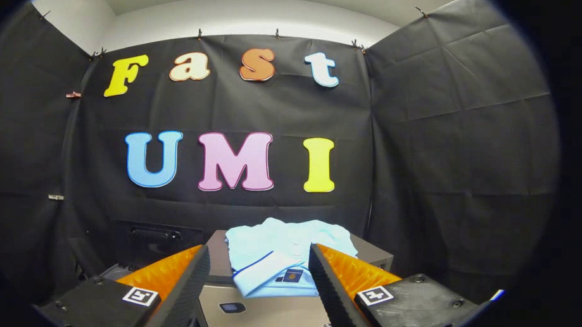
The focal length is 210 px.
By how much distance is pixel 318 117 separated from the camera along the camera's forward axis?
104.4 centimetres

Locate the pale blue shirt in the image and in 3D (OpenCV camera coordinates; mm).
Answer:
[276, 246], at (-25, 195, 391)

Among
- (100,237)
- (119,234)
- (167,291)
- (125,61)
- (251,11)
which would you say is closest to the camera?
(167,291)

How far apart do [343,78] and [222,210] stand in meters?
1.052

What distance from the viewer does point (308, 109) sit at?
104.0 cm

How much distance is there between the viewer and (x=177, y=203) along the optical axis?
842 millimetres

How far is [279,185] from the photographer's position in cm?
96.3

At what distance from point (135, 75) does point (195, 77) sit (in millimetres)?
399

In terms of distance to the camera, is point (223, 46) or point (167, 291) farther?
point (223, 46)

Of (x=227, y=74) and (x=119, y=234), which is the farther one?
(x=227, y=74)

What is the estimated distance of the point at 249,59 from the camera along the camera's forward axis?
101.3 cm

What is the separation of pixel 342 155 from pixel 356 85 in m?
0.497

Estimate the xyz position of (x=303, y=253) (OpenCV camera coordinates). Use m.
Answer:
(0.029, 0.198, 0.366)

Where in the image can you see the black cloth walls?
(460, 133)

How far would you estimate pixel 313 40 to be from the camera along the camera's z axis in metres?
1.107

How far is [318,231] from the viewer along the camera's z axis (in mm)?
479

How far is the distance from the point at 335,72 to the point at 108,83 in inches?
54.99

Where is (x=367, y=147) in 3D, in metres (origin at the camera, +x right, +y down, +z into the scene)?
(0.422, -0.101, 1.081)

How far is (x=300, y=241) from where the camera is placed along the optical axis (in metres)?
0.424
